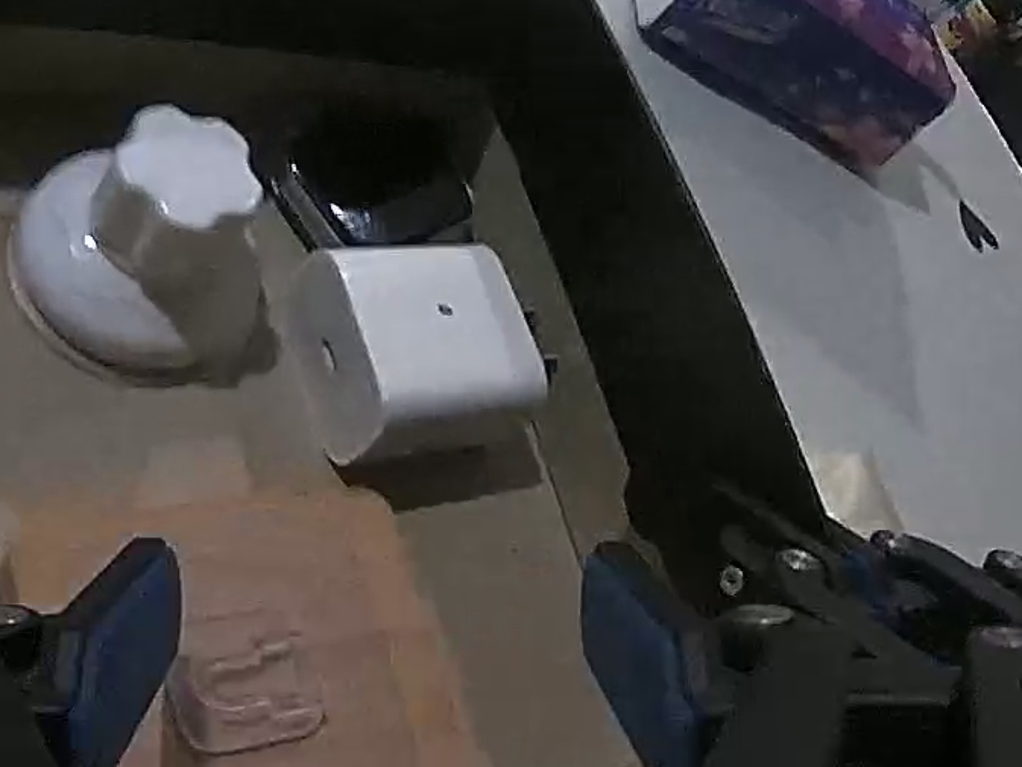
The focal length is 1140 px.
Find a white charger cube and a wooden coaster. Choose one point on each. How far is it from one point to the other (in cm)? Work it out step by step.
White charger cube: at (424, 357), depth ≈ 22.1 cm
Wooden coaster: at (310, 650), depth ≈ 18.9 cm
Offset across the image ≈ 5.3 cm
Depth offset = 22.1 − 18.9 = 3.2 cm
Straight-line distance = √(offset across the image² + depth offset²) = √(5.3² + 3.2²) = 6.2 cm
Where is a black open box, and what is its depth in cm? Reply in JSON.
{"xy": [629, 91], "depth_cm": 23.5}
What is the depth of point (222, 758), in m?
0.171
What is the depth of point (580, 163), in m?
0.249
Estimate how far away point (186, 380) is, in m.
0.225
